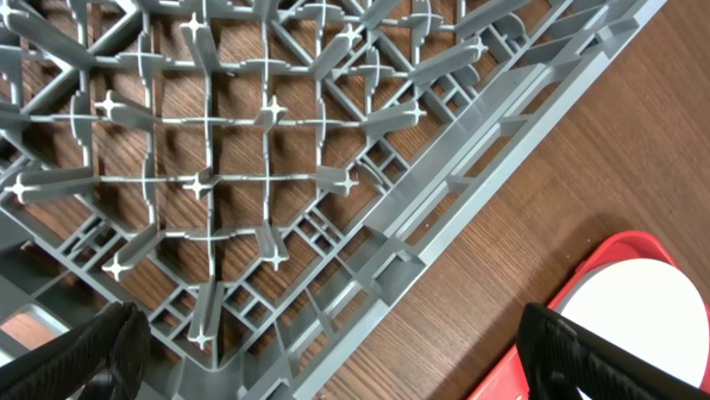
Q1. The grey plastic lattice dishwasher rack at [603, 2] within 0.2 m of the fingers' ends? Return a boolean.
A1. false

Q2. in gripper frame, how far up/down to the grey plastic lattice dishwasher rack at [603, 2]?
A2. up: 0.070 m

